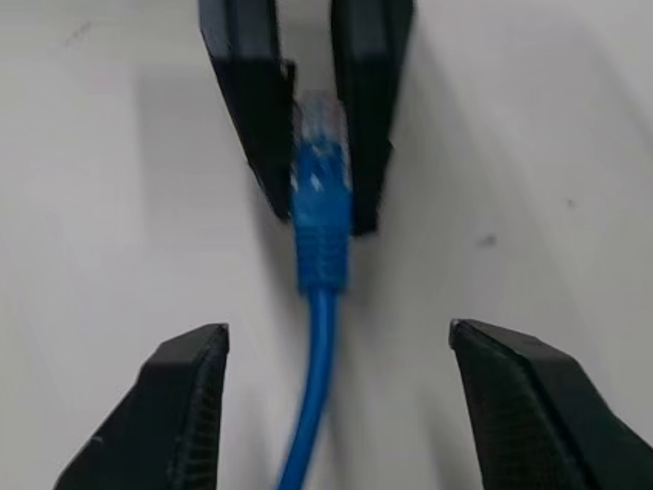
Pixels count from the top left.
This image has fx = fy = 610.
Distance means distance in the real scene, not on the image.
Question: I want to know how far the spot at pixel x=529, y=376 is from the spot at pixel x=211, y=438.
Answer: 0.042 m

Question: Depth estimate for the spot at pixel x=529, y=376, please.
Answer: 0.077 m

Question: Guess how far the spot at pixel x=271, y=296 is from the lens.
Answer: 0.165 m

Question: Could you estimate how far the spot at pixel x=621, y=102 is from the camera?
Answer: 0.222 m

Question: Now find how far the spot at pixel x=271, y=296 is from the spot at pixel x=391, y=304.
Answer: 0.033 m

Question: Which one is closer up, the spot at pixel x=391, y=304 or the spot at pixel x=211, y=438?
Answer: the spot at pixel x=211, y=438

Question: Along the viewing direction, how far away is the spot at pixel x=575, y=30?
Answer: 0.240 m

